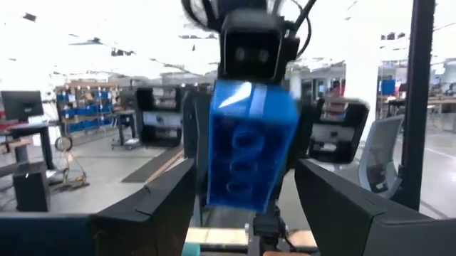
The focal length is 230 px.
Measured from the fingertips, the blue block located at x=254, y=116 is 3 centimeters away.
